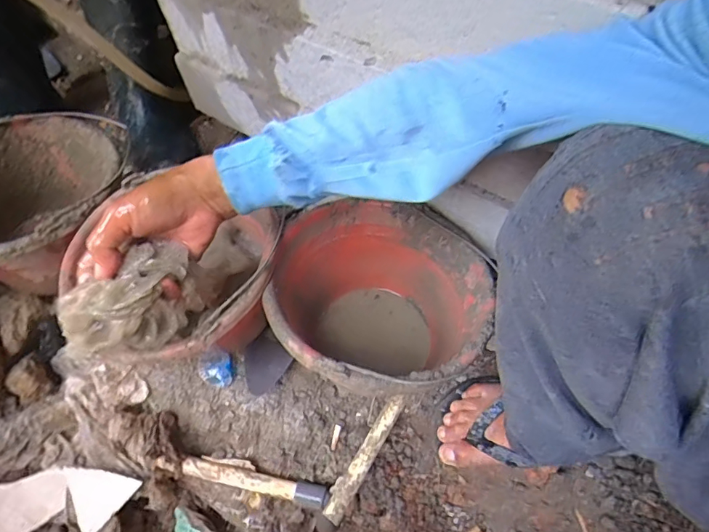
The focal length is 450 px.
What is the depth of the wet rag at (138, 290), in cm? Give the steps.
Opposite edges: (68, 344), (189, 258)
Actual size ~ 13.2 cm
Apparent size = sqrt((189 - 68)**2 + (344 - 258)**2) = 148 px
Distance from the camera = focal length * actual size / apparent size = 450 * 13.2 / 148 = 40.1 cm
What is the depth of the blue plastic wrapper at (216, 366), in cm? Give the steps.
Opposite edges: (217, 349), (217, 388)
Actual size ~ 5.1 cm
Apparent size = 388 - 349 = 39 px
Distance from the camera = focal length * actual size / apparent size = 450 * 5.1 / 39 = 58.8 cm
